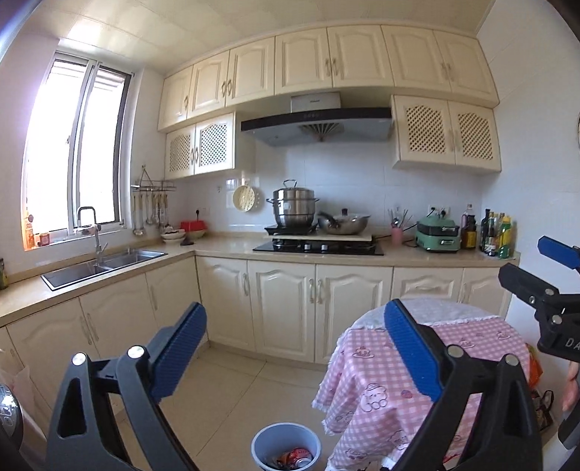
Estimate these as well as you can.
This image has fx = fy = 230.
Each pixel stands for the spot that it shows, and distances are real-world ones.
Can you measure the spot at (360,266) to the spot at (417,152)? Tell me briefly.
Roughly 2.5 feet in a straight line.
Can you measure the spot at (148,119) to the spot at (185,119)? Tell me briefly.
Roughly 1.3 feet in a straight line.
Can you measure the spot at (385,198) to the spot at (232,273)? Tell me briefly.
Roughly 3.8 feet in a straight line.
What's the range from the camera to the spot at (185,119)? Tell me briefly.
It's roughly 5.0 feet from the lens.
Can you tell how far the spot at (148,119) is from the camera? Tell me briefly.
Looks like 5.0 feet.
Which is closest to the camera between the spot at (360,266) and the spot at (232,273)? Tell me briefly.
That's the spot at (360,266).
